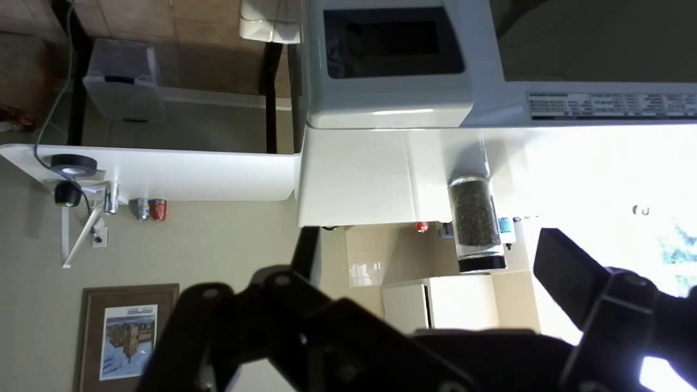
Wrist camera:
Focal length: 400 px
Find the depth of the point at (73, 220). 2070 millimeters
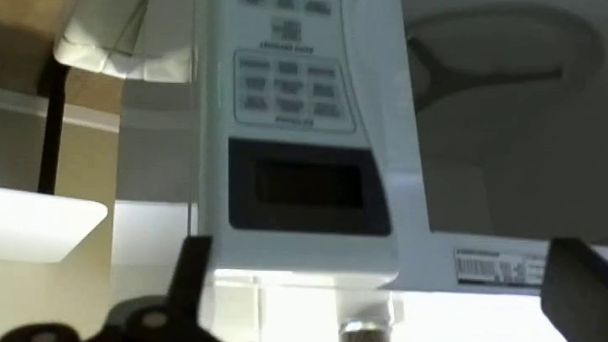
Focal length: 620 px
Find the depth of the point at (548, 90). 673 millimeters
